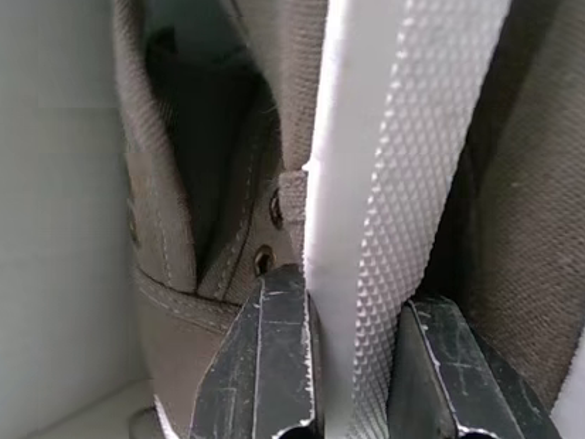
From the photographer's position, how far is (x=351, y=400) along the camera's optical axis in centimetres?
8.5

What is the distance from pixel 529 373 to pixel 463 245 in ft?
0.07

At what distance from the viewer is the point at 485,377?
69mm

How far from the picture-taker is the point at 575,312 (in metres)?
0.07

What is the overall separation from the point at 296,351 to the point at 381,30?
0.127 feet

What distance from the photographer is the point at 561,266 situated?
0.243 feet

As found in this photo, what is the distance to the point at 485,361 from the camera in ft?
0.23

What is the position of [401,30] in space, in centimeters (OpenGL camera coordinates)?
(1.2, 2.1, -6.4)

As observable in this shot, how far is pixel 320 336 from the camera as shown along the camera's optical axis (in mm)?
82

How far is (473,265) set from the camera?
0.283 ft

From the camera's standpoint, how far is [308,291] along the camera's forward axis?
0.08 m

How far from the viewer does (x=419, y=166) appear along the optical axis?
0.07 metres

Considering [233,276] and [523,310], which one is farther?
[233,276]

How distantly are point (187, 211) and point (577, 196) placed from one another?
0.07 m

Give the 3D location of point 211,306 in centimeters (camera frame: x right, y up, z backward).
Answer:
(-1.7, -1.9, -11.8)

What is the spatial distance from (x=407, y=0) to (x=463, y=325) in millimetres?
43

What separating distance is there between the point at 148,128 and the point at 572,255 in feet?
0.25

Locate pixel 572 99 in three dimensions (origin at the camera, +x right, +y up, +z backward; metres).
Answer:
(0.035, 0.015, -0.070)

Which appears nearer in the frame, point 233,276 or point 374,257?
point 374,257

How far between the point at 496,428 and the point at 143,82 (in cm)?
8.3
